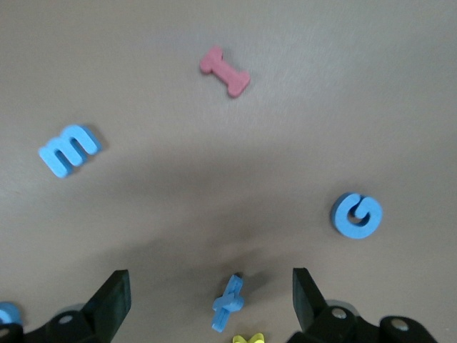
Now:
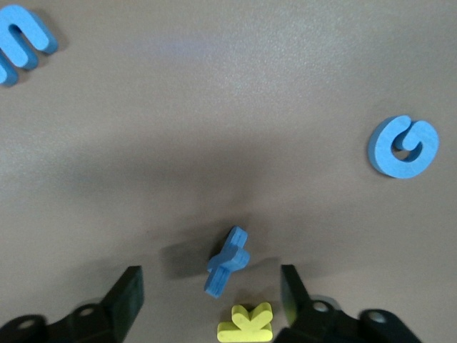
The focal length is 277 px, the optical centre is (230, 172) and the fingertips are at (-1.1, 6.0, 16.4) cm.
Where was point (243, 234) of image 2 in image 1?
[239, 282]
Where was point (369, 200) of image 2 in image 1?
[334, 253]
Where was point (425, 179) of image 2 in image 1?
[374, 239]
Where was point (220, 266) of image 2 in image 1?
[222, 307]
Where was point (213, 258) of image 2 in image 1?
[217, 299]
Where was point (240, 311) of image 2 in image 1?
[239, 340]
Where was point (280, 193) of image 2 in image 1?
[269, 246]
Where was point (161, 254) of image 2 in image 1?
[177, 296]
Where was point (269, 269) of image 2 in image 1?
[261, 307]
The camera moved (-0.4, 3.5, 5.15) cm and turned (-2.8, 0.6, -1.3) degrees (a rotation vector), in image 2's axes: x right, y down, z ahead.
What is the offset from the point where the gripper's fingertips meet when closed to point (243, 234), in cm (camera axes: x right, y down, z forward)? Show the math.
Same point in image 1: (239, 282)
Lens distortion: small
Without the rotation = (239, 282) rotated by (2.8, -0.6, 1.3) degrees = (234, 267)
Disparity in y = 267 - 234 = 33 px
Pixels from centre = 267 - 172 = 95 px
Depth = (focal length * move down - pixels from centre * move ahead) / disparity = (277 * 3.5 - 95 * 5.15) / 33 = (969.5 - 489.25) / 33 = 480.25 / 33 = 14.6 cm
Right of the camera = (x - centre x) * depth / focal length = (243 - 230) * 14.6 / 277 = 0.7 cm
Down from the camera = (y - centre y) * depth / focal length = (234 - 172) * 14.6 / 277 = 3.3 cm
Offset = (right, down, depth) - fingertips = (0.7, 3.3, 14.6) - (-1.1, 6.0, 16.4) = (1.8, -2.7, -1.8) cm
If I closed now, would that point be between the fingertips? no
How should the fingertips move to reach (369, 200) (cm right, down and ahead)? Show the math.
Same point in image 1: (334, 253)
Lens distortion: small
Without the rotation = (334, 253) rotated by (2.8, -0.6, 1.3) degrees = (328, 240)
Disparity in x = 328 - 369 = -41 px
Pixels from centre = 328 - 230 = 98 px
Depth = (focal length * move right - pixels from centre * move ahead) / disparity = (277 * (-0.4) - 98 * 5.15) / (-41) = (-110.8 - 504.7) / (-41) = -615.5 / (-41) = 15.0 cm
Right of the camera = (x - centre x) * depth / focal length = (369 - 230) * 15.0 / 277 = 7.5 cm
Down from the camera = (y - centre y) * depth / focal length = (200 - 172) * 15.0 / 277 = 1.5 cm
Offset = (right, down, depth) - fingertips = (7.5, 1.5, 15.0) - (-1.1, 6.0, 16.4) = (8.6, -4.5, -1.4) cm
If I closed now, would that point be between the fingertips? no
